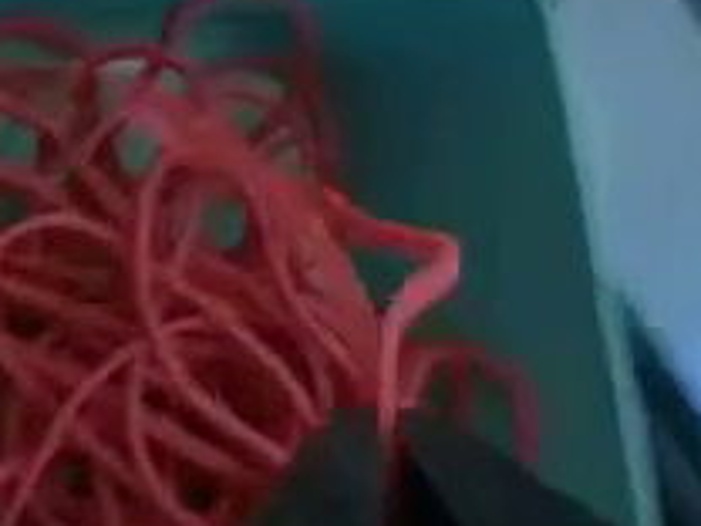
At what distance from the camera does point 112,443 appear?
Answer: 15.6 centimetres
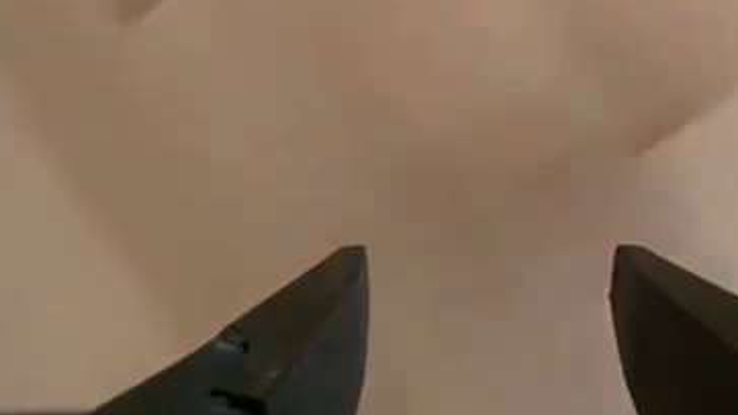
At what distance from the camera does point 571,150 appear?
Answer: 17.4 centimetres
